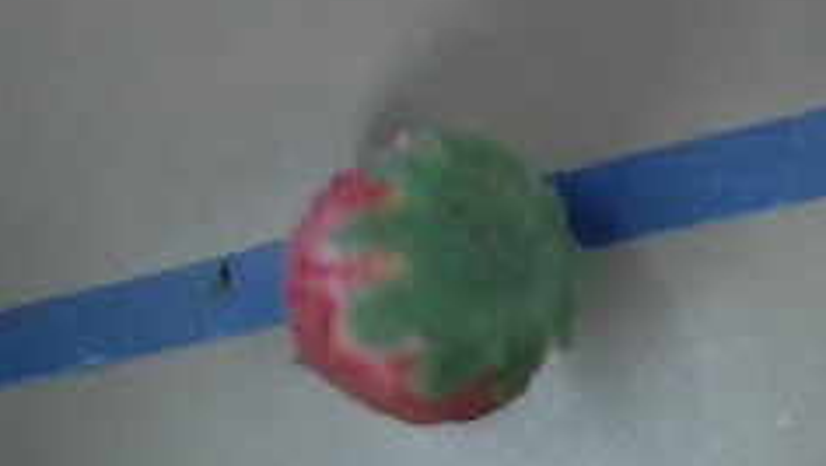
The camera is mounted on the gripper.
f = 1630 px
Question: What distance separates the small red strawberry @ 435,268 from the camera? No need to be exact. Don't use digits.
Answer: Sixteen centimetres.

Question: Does the small red strawberry @ 435,268 fit in 5.7 centimetres of space side to side? Yes or no?
Answer: Yes.

